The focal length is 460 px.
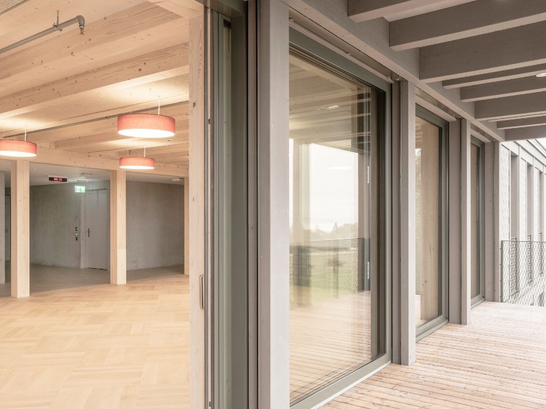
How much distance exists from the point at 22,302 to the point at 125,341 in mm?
3862

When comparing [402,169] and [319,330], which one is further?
[402,169]

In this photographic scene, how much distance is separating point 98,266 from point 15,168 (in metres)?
5.57

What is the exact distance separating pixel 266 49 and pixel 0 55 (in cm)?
327

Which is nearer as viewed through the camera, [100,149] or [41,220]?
[100,149]

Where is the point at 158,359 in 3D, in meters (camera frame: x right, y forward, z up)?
(-1.17, 4.67, -1.58)

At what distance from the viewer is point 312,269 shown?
331cm

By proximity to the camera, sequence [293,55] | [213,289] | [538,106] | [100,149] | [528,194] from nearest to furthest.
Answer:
[213,289] < [293,55] < [538,106] < [100,149] < [528,194]

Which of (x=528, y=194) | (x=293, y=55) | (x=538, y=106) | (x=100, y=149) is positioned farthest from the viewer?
(x=528, y=194)

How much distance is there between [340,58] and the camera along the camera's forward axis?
3.59 meters

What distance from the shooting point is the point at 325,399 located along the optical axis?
3.37 meters

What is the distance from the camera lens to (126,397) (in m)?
3.68

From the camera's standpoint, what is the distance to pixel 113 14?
146 inches

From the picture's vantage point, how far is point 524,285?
9.05 m

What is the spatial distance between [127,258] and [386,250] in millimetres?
10759

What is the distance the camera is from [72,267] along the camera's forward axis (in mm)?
13954

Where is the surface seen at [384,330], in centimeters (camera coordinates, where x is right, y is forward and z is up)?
(103, 423, -117)

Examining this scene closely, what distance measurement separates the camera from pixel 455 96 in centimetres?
530

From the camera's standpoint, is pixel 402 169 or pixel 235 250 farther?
pixel 402 169

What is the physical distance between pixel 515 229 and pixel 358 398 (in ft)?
25.8

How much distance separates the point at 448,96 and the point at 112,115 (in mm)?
4389

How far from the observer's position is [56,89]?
512 cm

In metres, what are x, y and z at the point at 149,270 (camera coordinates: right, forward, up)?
(-3.58, 13.17, -1.92)
